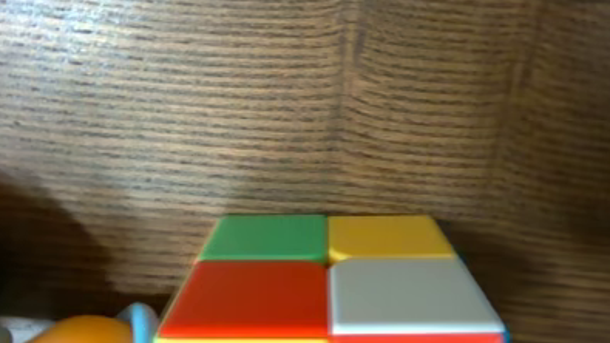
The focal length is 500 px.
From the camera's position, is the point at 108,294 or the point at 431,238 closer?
the point at 431,238

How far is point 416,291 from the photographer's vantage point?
80 mm

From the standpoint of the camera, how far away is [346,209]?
117mm

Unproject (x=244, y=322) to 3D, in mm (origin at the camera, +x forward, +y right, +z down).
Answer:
(72, -9, 22)

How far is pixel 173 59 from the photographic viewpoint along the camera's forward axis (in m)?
0.11

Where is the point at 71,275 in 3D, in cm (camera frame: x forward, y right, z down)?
(12.4, -5.7, 2.6)

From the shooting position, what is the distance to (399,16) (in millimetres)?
106

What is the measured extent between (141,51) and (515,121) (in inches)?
3.26

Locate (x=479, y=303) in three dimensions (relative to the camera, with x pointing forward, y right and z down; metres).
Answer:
(0.075, 0.027, 0.020)

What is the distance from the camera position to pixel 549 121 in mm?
110

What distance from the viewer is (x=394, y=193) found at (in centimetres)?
11.6

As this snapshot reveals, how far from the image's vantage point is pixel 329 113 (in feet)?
0.37

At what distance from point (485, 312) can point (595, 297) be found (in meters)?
0.07

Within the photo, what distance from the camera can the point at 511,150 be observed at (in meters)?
0.11

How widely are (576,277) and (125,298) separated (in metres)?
0.11

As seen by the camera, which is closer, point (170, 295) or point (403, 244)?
point (403, 244)

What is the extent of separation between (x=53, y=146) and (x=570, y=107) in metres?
0.12

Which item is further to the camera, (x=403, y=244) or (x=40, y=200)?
(x=40, y=200)

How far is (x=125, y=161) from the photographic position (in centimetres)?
11.6

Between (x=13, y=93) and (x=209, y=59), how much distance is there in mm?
44

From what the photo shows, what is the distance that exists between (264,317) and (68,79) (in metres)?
0.07
